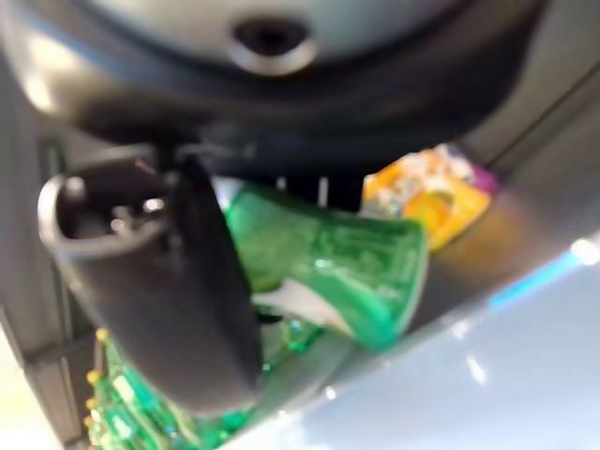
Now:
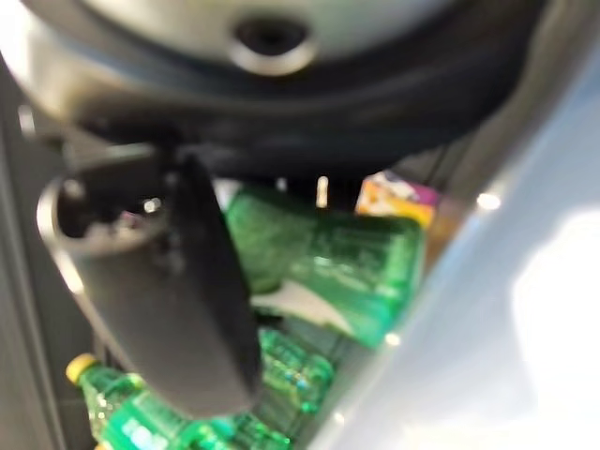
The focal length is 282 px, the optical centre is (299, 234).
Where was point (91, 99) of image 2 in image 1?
on the gripper
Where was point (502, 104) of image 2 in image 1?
on the gripper
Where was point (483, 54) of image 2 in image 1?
on the gripper
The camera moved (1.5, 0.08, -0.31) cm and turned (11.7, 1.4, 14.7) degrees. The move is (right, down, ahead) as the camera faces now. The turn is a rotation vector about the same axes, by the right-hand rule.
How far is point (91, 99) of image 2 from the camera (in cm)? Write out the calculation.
Same point in image 1: it moves with the camera, so can't triangulate
Estimated depth ≈ 4.8 cm
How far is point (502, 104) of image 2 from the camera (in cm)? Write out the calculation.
Same point in image 1: it moves with the camera, so can't triangulate
Estimated depth ≈ 5.4 cm
